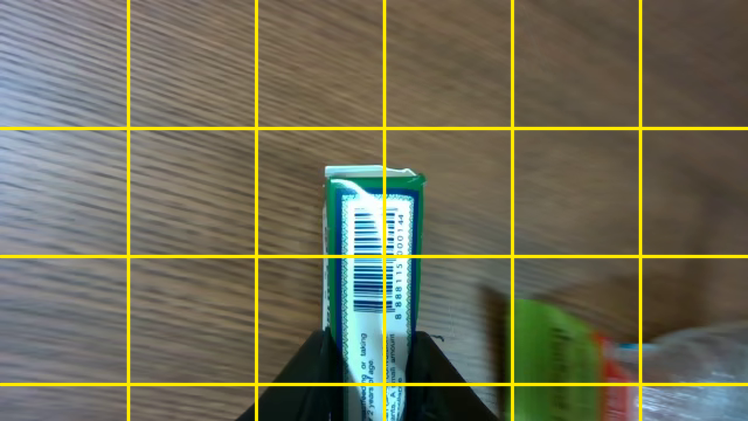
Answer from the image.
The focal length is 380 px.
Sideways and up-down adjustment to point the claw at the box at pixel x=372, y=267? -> Right: 0.0 inches and up: 1.1 inches.
